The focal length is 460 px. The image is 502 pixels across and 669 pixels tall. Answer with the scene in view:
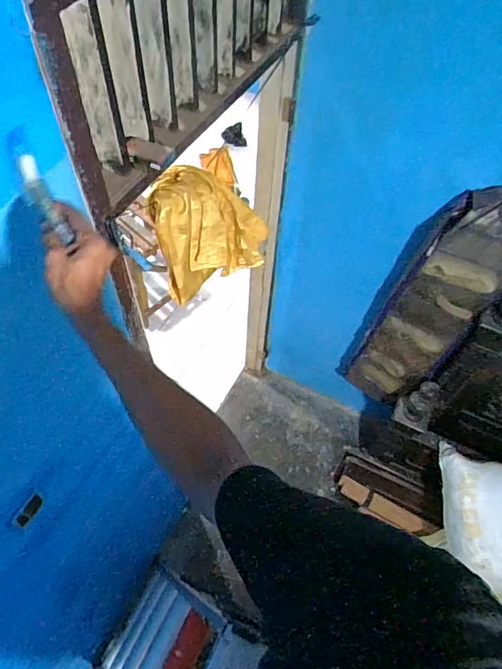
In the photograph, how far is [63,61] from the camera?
1.955 ft

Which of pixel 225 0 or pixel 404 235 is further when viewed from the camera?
pixel 404 235

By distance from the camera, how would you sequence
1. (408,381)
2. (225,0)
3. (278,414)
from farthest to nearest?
(278,414)
(408,381)
(225,0)

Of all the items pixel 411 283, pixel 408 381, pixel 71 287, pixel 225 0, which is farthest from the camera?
pixel 408 381

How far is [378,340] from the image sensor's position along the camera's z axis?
1765 millimetres

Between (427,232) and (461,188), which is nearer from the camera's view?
(461,188)

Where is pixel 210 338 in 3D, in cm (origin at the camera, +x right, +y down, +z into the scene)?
(-22.3, 2.4, 256.4)

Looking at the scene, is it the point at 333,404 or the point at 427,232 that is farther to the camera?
the point at 333,404

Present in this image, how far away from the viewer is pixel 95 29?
637 millimetres

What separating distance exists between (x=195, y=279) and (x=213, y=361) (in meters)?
1.485

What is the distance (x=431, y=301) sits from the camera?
1.511 meters

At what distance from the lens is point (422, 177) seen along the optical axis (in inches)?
52.92

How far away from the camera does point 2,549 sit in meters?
0.867

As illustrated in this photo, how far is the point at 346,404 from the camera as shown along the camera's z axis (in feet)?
7.312

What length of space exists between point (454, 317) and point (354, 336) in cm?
44.2

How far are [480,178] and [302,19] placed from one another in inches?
23.32

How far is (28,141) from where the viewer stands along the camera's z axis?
0.598 metres

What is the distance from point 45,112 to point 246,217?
1.716ft

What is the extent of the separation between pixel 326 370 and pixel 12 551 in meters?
1.480

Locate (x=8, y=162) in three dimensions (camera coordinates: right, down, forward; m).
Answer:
(-0.307, -0.218, 0.586)

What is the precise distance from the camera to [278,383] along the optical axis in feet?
7.526

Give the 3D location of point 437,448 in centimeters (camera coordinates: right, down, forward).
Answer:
(71.1, 43.3, 175.9)

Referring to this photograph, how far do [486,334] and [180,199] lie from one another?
1.112 metres
